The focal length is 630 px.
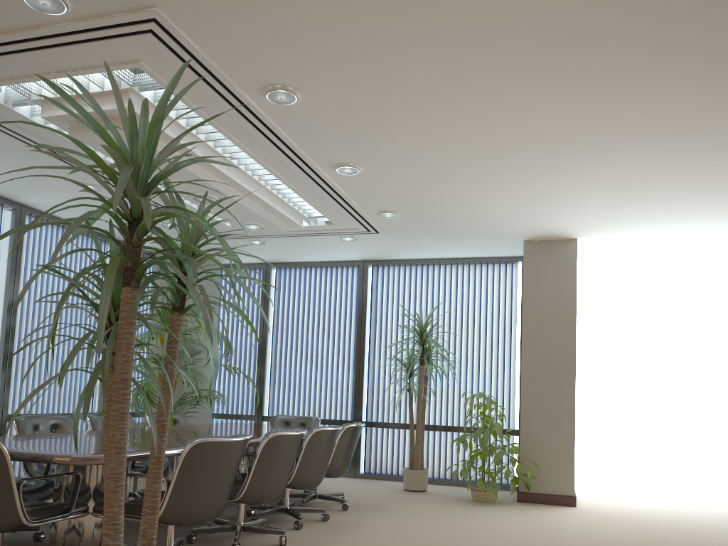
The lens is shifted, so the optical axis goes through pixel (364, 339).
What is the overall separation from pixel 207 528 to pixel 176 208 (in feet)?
11.0

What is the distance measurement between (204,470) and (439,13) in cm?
280

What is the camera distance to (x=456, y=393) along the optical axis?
27.7 feet

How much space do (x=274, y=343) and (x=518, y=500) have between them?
414cm

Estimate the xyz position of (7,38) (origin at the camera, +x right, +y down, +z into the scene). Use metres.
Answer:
(-1.97, -1.67, 3.47)

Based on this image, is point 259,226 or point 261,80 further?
point 259,226

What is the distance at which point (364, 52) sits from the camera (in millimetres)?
3491

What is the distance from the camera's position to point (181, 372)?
80.5 inches

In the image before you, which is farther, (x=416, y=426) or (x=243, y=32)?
(x=416, y=426)

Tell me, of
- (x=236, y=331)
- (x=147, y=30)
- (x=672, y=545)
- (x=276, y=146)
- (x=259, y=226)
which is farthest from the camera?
(x=236, y=331)

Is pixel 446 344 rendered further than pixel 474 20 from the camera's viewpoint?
Yes

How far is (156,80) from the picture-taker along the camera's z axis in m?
3.89

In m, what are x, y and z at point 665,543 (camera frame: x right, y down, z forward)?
(2.54, 1.72, 5.29)

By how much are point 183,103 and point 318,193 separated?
1.88m

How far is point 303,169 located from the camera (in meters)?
5.35

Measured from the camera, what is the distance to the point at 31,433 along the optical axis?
5150 mm

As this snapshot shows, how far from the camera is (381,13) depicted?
10.3 feet

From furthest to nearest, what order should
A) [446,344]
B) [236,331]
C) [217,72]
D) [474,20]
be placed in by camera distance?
[236,331]
[446,344]
[217,72]
[474,20]

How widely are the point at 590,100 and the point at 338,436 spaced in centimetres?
364

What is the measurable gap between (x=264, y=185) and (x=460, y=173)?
5.98ft

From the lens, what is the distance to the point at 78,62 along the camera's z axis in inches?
147

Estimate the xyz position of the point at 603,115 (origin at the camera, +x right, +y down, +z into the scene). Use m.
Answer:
(1.58, -1.48, 4.13)

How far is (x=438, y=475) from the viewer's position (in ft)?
27.5
